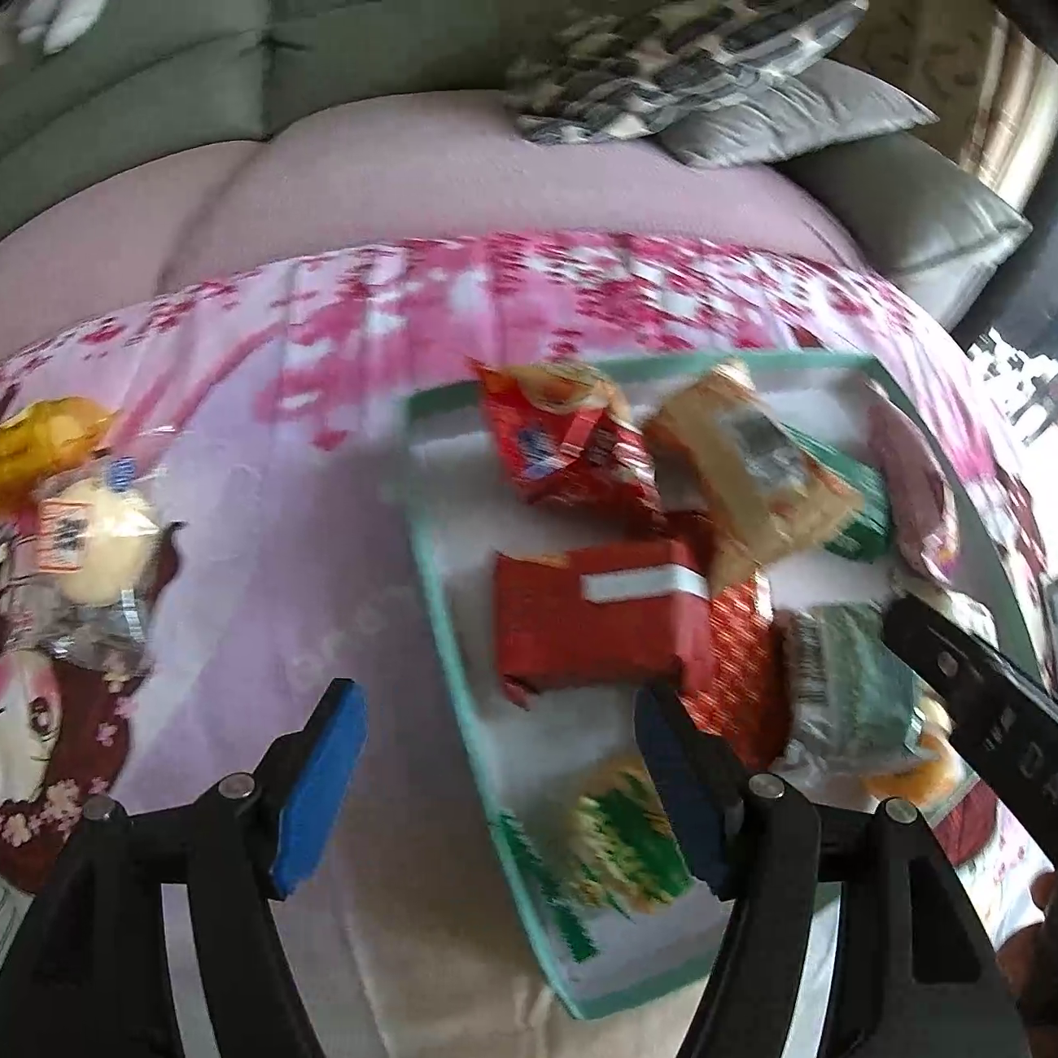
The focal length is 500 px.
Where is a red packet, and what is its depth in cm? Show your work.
Pixel: (622, 611)
Endpoints: (595, 547), (606, 682)
Size in the image = √((606 - 595)² + (682 - 547)²) = 135 px
Actual size ≈ 4.3 cm
Depth = focal length · actual size / size in the image = 500 · 4.3 / 135 = 15.9 cm
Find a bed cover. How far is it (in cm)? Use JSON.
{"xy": [279, 373], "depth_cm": 23.2}
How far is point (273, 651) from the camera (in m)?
0.172
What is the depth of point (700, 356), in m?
0.209
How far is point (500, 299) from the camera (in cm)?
26.0
